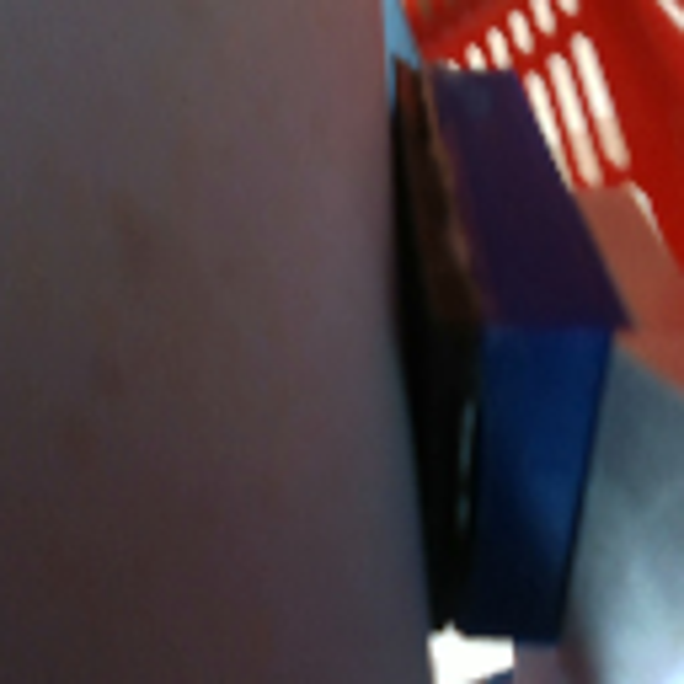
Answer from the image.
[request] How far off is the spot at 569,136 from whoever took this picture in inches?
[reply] 24.5 inches
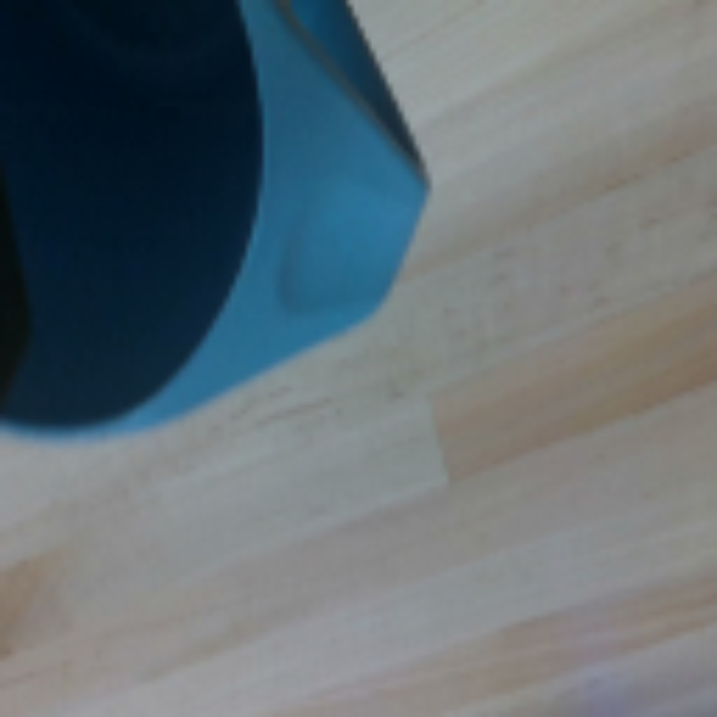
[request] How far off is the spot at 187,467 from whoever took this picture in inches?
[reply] 10.3 inches
